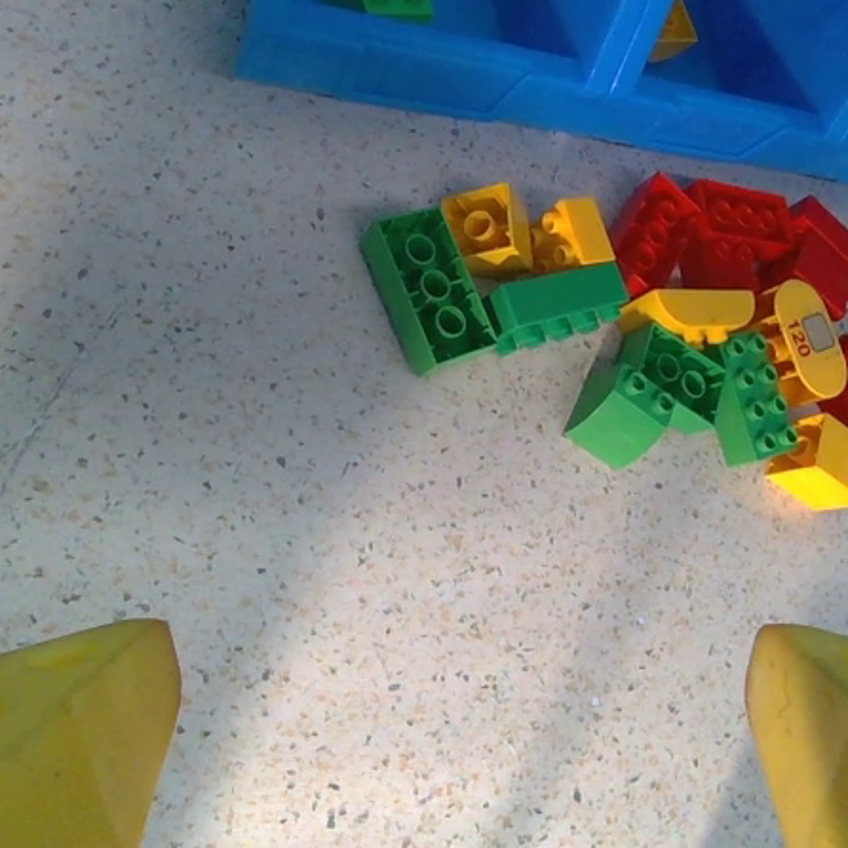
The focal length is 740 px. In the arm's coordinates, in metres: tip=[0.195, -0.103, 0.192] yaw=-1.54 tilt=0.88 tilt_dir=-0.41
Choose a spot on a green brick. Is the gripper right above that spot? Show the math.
Green brick: at (550, 307)
Going straight down, the gripper lands at: (217, 635)
Error right in the picture ≈ 0.116 m
Error up in the picture ≈ 0.128 m
Picture right, in the arm's axes = (cos(yaw), sin(yaw)) = (cos(-1.54), sin(-1.54)) = (0.031, -1.000)
Picture up, in the arm's axes = (-sin(yaw), cos(yaw)) = (1.000, 0.031)
Move = error right · picture right + error up · picture up = 0.116 · (0.031, -1.000) + 0.128 · (1.000, 0.031) = (0.132, -0.112) m
Target = tip + move = (0.195, -0.103) + (0.132, -0.112) = (0.327, -0.215) m
Length of the move = √(0.132² + (-0.112)²) = 0.173 m
Lined up (within 0.02 m)? 0.173 ≥ 0.02, so no
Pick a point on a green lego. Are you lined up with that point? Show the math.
Green lego: at (432, 301)
Going straight down, the gripper lands at: (217, 635)
Error right in the picture ≈ 0.068 m
Error up in the picture ≈ 0.127 m
Picture right, in the arm's axes = (cos(yaw), sin(yaw)) = (cos(-1.54), sin(-1.54)) = (0.031, -1.000)
Picture up, in the arm's axes = (-sin(yaw), cos(yaw)) = (1.000, 0.031)
Move = error right · picture right + error up · picture up = 0.068 · (0.031, -1.000) + 0.127 · (1.000, 0.031) = (0.129, -0.064) m
Target = tip + move = (0.195, -0.103) + (0.129, -0.064) = (0.324, -0.167) m
Length of the move = √(0.129² + (-0.064)²) = 0.144 m
Lined up (within 0.02 m)? 0.144 ≥ 0.02, so no
